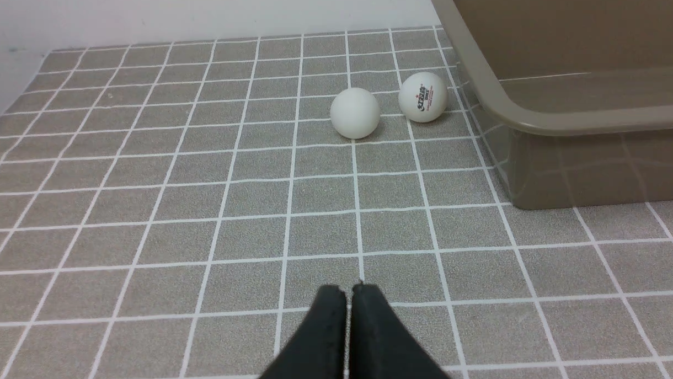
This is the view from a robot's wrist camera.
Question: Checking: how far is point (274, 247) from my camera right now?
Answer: 31.3 cm.

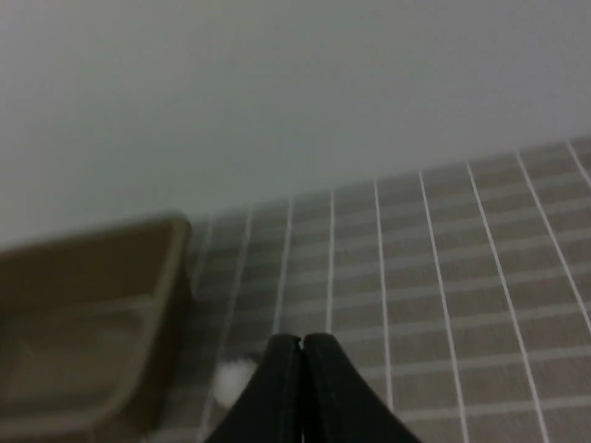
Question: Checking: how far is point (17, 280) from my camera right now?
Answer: 58.9 cm.

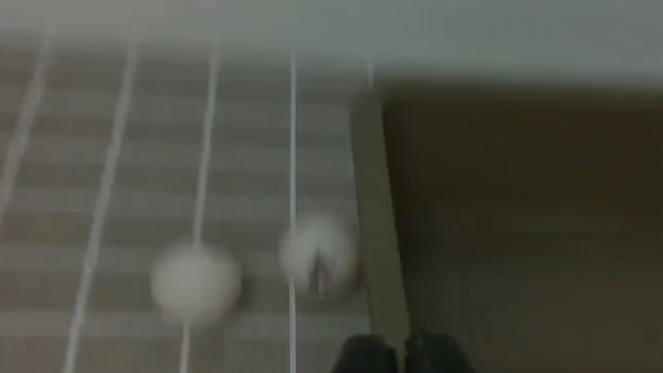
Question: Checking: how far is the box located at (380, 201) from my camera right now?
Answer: 37.3 cm.

